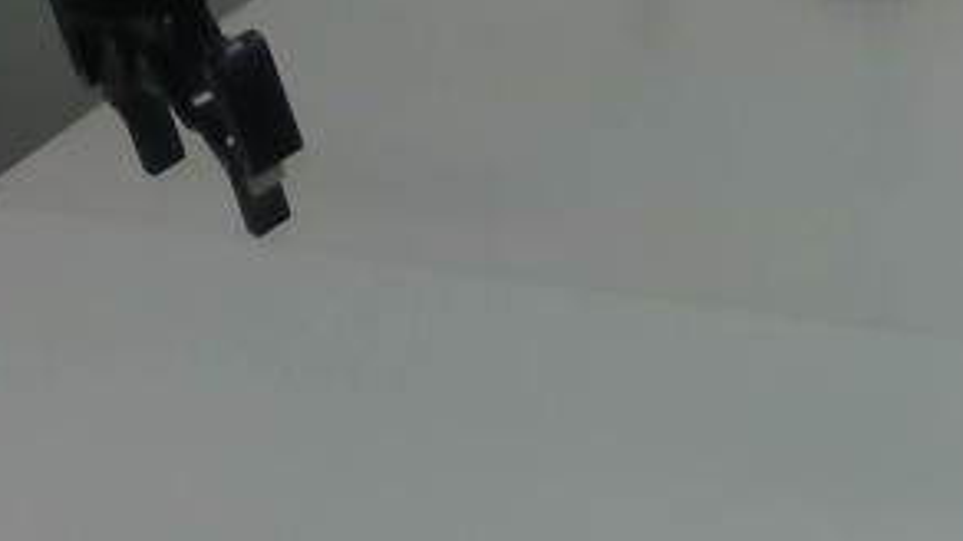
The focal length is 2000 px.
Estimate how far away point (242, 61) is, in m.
0.849
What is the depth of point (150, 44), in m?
0.877
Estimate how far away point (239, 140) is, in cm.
86.6
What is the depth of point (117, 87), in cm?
92.4
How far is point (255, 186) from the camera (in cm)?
89.8
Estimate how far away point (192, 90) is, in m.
0.886
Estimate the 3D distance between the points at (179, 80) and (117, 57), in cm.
3.9
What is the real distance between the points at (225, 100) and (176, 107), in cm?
4.1
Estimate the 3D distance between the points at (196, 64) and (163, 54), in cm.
1.9
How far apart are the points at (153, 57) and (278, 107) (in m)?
0.061
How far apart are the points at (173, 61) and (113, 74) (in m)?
0.056
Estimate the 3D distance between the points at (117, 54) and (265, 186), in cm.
8.8
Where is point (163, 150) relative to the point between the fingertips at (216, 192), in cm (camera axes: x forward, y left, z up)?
1.9, 2.9, 2.3
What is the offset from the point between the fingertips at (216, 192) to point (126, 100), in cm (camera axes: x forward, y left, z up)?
-0.8, 4.1, 4.3
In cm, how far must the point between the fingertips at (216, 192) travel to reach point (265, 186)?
6.0
